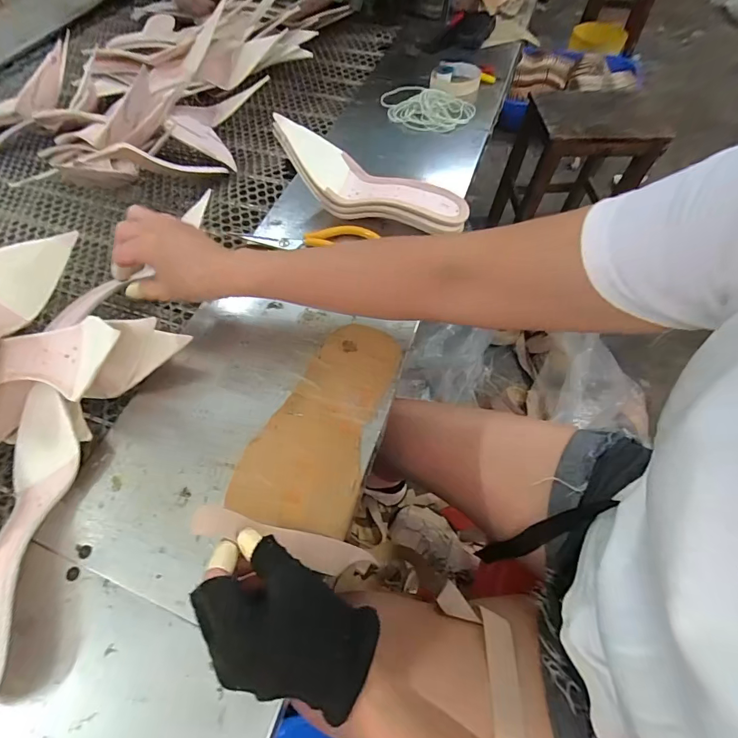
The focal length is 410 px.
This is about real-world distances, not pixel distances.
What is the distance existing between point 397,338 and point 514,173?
145.7 centimetres

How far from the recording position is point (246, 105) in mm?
672

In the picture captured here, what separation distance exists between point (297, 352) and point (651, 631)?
0.34m

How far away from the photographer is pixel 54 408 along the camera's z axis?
343mm

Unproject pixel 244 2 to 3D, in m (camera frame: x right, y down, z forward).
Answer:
(-0.252, -0.735, 0.779)

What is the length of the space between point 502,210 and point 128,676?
5.706ft

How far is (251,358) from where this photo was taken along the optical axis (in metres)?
0.41

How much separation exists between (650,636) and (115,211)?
73.0 cm

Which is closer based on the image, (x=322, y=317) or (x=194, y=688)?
(x=194, y=688)

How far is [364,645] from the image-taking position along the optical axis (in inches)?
10.35

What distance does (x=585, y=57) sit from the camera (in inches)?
70.28

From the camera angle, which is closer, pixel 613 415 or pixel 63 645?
pixel 63 645

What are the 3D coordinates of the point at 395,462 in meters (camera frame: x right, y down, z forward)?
(0.035, 0.133, 0.598)

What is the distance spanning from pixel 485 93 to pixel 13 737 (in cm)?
92.5

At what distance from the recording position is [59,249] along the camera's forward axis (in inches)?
16.52

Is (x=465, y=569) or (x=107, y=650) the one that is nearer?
(x=107, y=650)

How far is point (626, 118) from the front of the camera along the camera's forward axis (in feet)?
3.82

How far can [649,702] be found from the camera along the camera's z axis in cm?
25.6

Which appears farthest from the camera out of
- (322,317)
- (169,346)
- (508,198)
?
(508,198)

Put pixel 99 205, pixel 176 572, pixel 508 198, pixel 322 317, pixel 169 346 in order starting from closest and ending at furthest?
pixel 176 572, pixel 169 346, pixel 322 317, pixel 99 205, pixel 508 198

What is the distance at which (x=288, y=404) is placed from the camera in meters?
0.39

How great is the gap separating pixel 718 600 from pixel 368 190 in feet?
1.57

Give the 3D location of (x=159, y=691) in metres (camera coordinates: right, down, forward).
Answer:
(-0.145, 0.221, 0.280)
